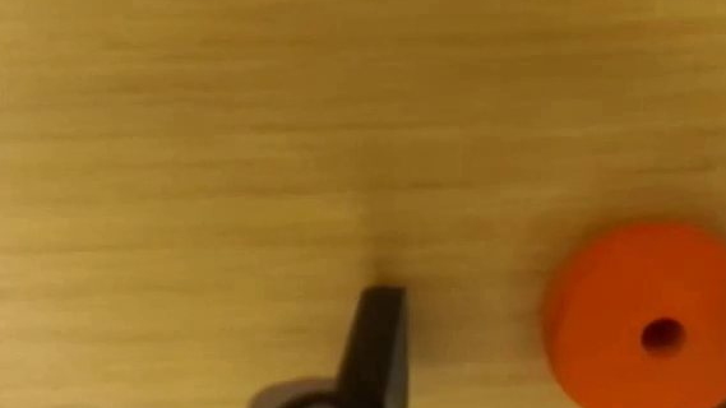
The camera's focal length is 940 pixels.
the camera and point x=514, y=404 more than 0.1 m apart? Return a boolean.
True
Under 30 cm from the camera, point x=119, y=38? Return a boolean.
True
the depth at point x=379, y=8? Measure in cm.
~14.4 cm
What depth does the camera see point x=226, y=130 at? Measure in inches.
~6.0 in
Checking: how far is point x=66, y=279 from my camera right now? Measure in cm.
~16.4 cm
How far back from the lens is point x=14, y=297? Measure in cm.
~16.5 cm
